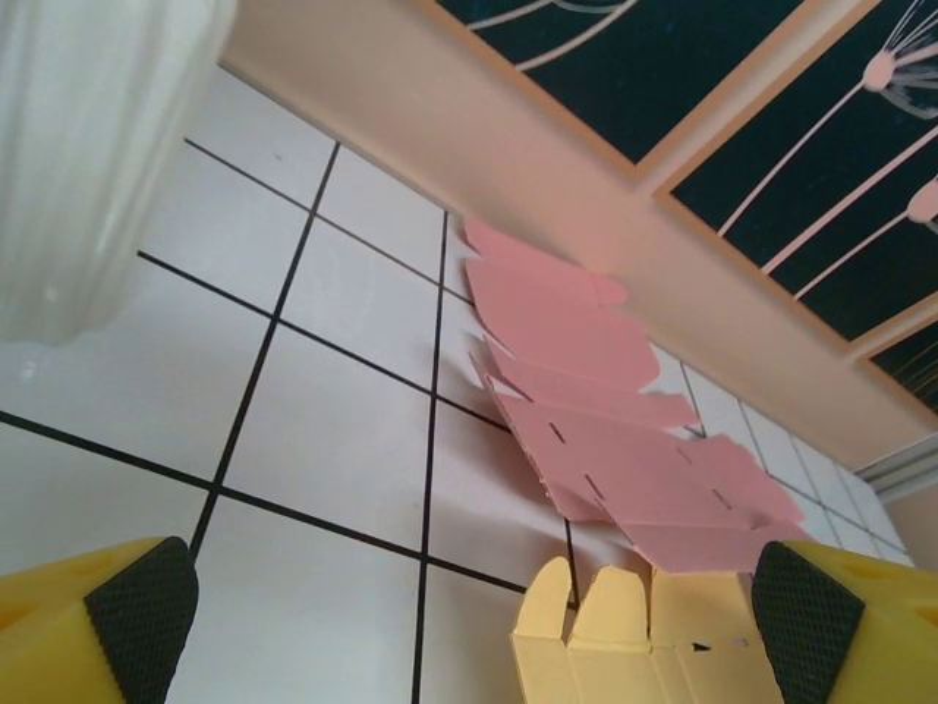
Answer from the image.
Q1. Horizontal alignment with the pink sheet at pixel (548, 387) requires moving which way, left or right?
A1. Right

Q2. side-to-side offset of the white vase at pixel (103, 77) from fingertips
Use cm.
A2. Left: 9.4 centimetres

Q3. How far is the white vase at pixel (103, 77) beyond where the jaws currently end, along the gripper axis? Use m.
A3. Around 0.093 metres

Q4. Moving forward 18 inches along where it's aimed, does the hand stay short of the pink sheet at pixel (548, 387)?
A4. Nope

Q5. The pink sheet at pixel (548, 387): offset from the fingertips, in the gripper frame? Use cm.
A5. Right: 5.6 centimetres, then down: 13.4 centimetres, then forward: 29.4 centimetres

